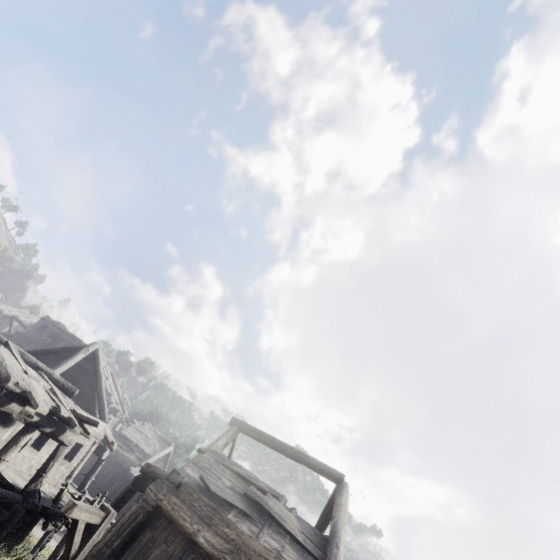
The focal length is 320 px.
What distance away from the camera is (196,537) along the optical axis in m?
7.60

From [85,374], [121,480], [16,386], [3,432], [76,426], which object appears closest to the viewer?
[16,386]

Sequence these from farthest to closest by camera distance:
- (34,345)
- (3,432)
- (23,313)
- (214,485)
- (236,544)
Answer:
1. (23,313)
2. (34,345)
3. (3,432)
4. (214,485)
5. (236,544)

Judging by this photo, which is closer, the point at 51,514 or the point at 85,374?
the point at 51,514

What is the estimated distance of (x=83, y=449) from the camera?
1662 cm

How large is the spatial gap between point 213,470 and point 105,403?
11616 millimetres

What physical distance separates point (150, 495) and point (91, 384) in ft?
44.0

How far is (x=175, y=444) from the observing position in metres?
39.3

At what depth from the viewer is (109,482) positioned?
1055 inches

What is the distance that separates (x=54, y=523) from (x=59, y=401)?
5535mm

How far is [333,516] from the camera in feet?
32.6

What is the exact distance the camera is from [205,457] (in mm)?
10102

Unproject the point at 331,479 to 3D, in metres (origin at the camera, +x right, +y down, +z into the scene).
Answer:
(1.99, 7.62, 12.12)

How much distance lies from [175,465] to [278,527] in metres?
35.7

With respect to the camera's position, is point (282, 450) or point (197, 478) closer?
point (197, 478)

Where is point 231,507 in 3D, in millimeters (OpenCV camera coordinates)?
(-1281, 6028, 8487)

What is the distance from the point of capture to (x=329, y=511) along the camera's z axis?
1233cm

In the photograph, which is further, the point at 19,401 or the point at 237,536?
the point at 19,401

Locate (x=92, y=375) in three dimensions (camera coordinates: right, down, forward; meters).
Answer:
(-11.20, 5.76, 19.43)

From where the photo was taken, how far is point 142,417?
4731 centimetres

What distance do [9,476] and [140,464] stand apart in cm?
1769

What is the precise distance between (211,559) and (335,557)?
10.3ft

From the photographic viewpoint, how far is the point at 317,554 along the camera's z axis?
8.36 meters
